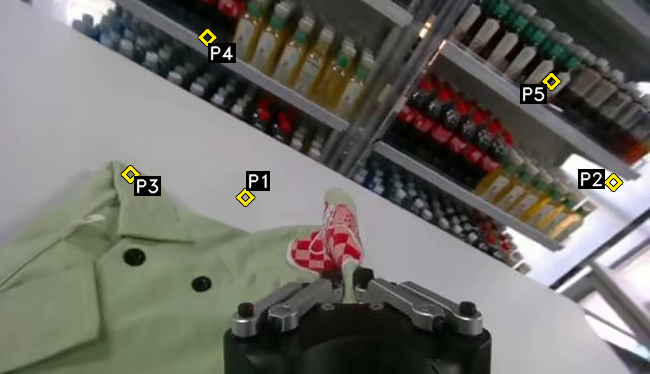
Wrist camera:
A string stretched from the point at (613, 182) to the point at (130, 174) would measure 191.8 cm.
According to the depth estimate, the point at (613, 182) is 151.6 cm from the camera.
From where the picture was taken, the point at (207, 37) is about 98.1 cm away.
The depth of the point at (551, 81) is 105.3 cm.
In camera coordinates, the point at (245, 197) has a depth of 42.3 cm.
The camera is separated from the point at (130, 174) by 34.5 cm.
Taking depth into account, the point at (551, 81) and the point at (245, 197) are 109.2 cm apart.
